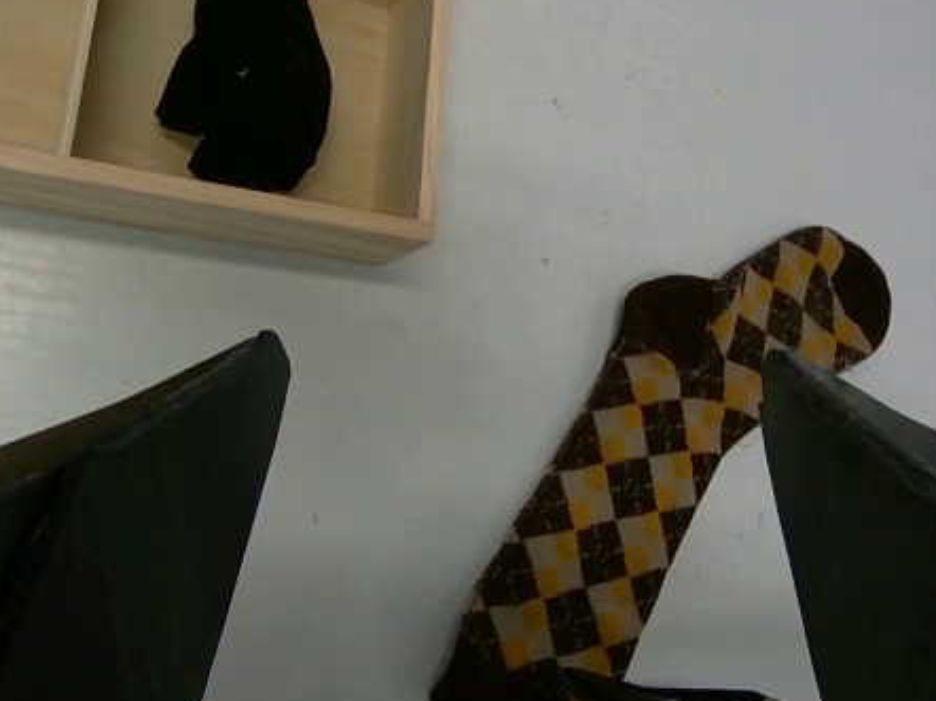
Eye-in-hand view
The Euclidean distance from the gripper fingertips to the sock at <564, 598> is 0.222 m.
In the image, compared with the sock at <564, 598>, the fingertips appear higher.
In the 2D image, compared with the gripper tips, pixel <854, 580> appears lower.
